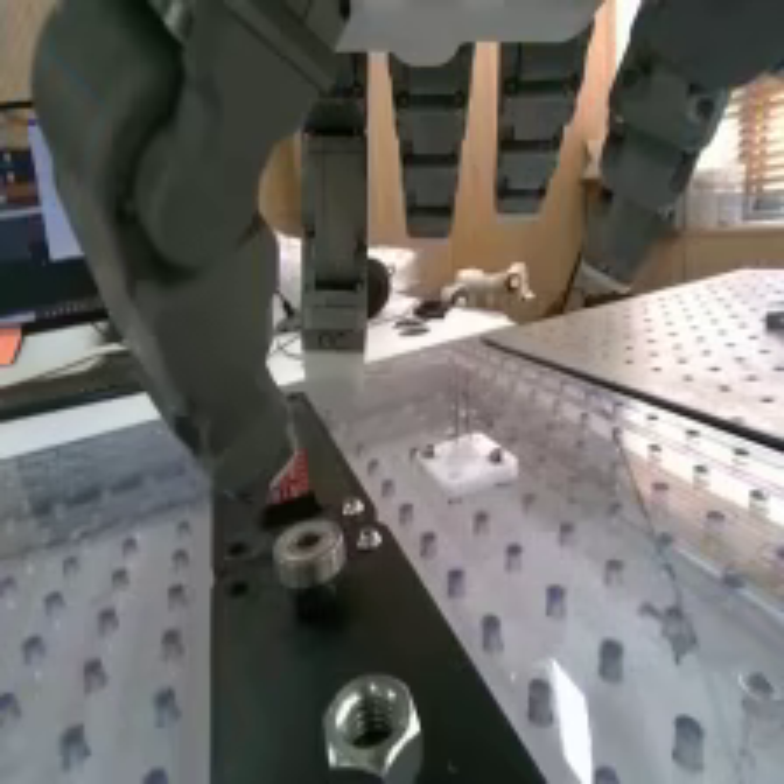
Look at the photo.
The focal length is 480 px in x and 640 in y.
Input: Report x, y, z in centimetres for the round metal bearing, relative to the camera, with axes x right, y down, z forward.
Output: [-2.6, 3.9, 14.9]
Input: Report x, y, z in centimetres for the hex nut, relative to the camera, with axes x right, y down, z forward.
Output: [-0.5, 5.3, 10.0]
